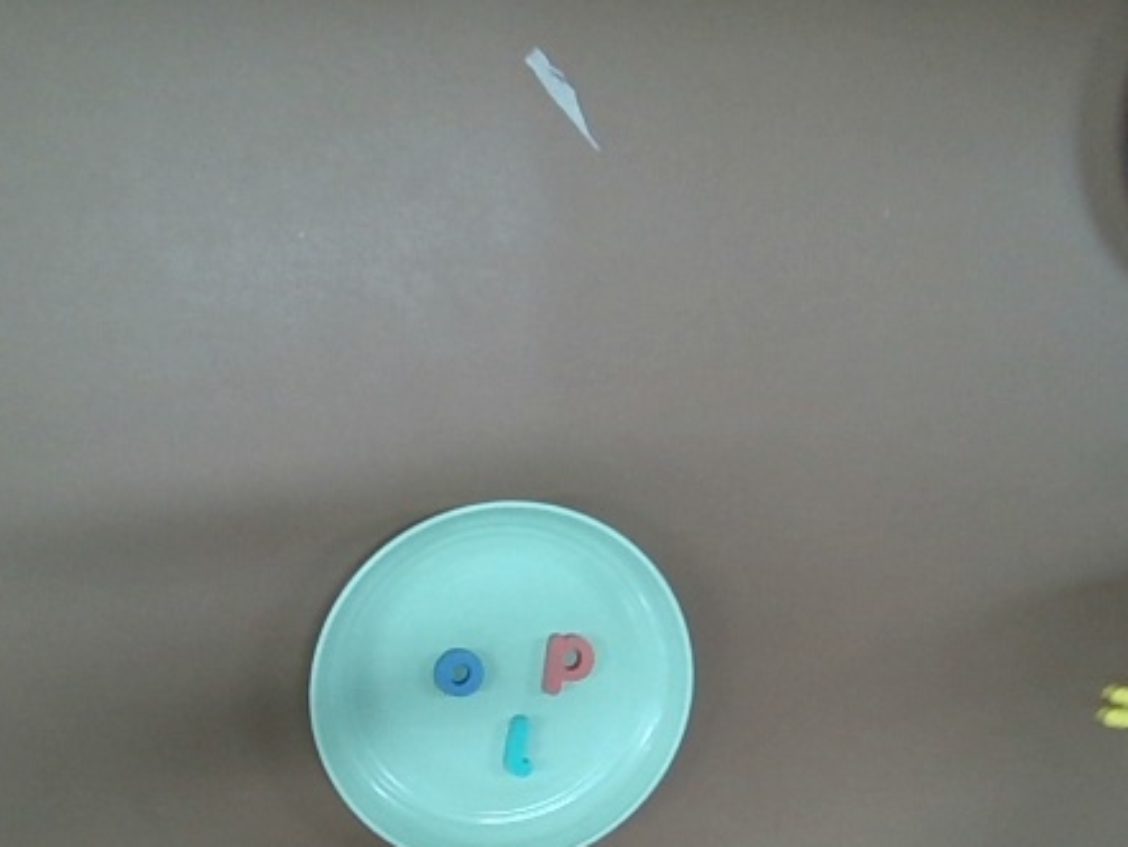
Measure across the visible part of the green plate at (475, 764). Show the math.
True span ≈ 19.7 cm
Opposite edges: (312, 686), (692, 686)
Apparent span = 692 - 312 = 380 px
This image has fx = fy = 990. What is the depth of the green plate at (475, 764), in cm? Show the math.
Depth = focal length · true span / apparent span = 990 · 19.7 / 380 = 51.3 cm
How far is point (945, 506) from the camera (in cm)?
55.8
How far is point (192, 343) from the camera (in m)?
0.468
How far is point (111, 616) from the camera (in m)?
0.486
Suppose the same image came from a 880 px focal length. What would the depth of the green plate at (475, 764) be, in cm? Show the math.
Depth = focal length · true span / apparent span = 880 · 19.7 / 380 = 45.6 cm
